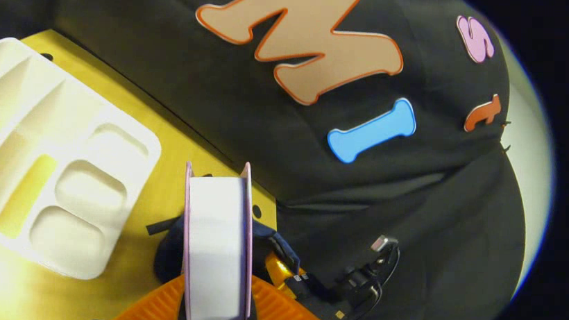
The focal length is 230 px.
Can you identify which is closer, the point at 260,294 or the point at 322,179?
the point at 260,294

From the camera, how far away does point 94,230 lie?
0.173 metres

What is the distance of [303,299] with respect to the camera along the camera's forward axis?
23.1 cm

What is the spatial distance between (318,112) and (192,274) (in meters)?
0.482

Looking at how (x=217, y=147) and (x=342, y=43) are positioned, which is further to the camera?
(x=217, y=147)

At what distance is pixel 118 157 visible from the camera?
236 millimetres

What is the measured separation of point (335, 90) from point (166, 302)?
0.493 meters

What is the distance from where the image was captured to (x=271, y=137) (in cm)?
57.8

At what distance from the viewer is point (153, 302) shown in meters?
0.074

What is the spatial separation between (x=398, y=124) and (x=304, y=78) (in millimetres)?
295

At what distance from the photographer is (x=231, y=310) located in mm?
88

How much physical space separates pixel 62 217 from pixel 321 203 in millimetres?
779

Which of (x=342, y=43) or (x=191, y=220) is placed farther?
(x=342, y=43)

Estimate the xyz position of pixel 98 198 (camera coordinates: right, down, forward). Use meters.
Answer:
(-0.224, 0.050, 0.196)

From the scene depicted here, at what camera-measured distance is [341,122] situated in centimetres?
54.1

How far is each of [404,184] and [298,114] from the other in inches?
20.84

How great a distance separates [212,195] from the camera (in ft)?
0.379

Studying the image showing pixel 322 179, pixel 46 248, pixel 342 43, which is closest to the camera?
pixel 46 248

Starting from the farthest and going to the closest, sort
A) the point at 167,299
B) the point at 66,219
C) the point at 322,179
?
1. the point at 322,179
2. the point at 66,219
3. the point at 167,299

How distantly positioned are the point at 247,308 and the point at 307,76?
1.454 feet

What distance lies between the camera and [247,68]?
41.0cm

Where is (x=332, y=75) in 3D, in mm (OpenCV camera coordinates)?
(108, -196, 424)

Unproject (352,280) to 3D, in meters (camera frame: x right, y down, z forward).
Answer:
(0.102, 0.172, 0.245)
